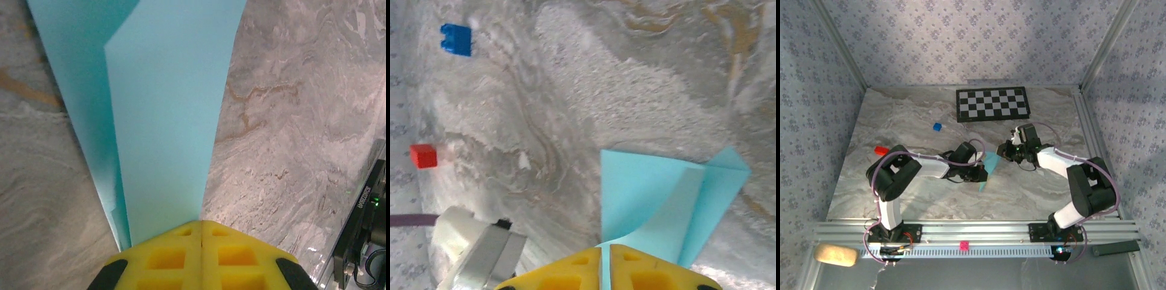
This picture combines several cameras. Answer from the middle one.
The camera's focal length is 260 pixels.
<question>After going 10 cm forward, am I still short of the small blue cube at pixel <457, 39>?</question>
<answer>yes</answer>
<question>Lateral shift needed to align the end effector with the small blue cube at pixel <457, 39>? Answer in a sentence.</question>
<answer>Measured sideways from the fingers, the position of the small blue cube at pixel <457, 39> is 16.6 cm left.</answer>
